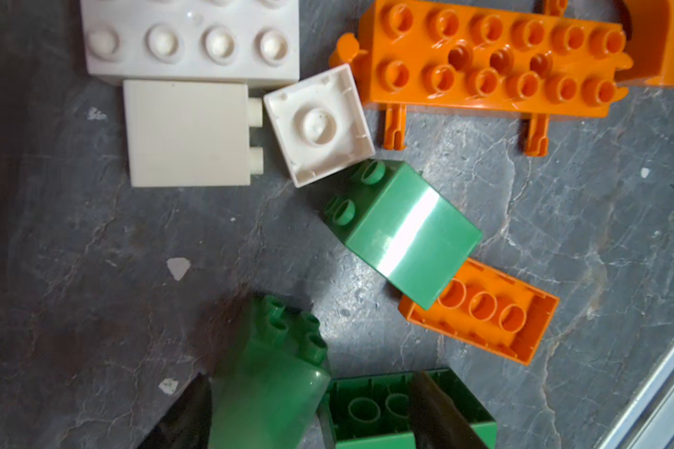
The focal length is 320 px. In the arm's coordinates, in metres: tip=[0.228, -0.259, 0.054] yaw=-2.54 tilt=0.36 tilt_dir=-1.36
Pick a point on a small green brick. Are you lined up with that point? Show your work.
Small green brick: pixel (267, 400)
Where the gripper would land: (305, 364)
Gap right in the picture ≈ -0.013 m
Gap up in the picture ≈ -0.012 m
Picture right, in the arm's axes = (cos(yaw), sin(yaw)) = (cos(-2.54), sin(-2.54)) = (-0.824, -0.566)
Picture up, in the arm's axes = (-sin(yaw), cos(yaw)) = (0.566, -0.824)
Move = gap right * picture right + gap up * picture up = -0.013 * (-0.824, -0.566) + (-0.012) * (0.566, -0.824) = (0.004, 0.017) m
Target = tip + move = (0.228, -0.259) + (0.004, 0.017) = (0.232, -0.242) m
Length of the move = sqrt(0.004^2 + 0.017^2) = 0.017 m
Lined up (within 0.02 m)? 0.017 < 0.02, so yes
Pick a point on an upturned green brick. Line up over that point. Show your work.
Upturned green brick: pixel (372, 440)
Where the gripper would land: (305, 364)
Gap right in the picture ≈ 0.025 m
Gap up in the picture ≈ -0.031 m
Picture right, in the arm's axes = (cos(yaw), sin(yaw)) = (cos(-2.54), sin(-2.54)) = (-0.824, -0.566)
Picture up, in the arm's axes = (-sin(yaw), cos(yaw)) = (0.566, -0.824)
Move = gap right * picture right + gap up * picture up = 0.025 * (-0.824, -0.566) + (-0.031) * (0.566, -0.824) = (-0.038, 0.011) m
Target = tip + move = (0.228, -0.259) + (-0.038, 0.011) = (0.190, -0.248) m
Length of the move = sqrt((-0.038)^2 + 0.011^2) = 0.040 m
Lined up to begin with (within 0.02 m)? 0.040 >= 0.02, so no
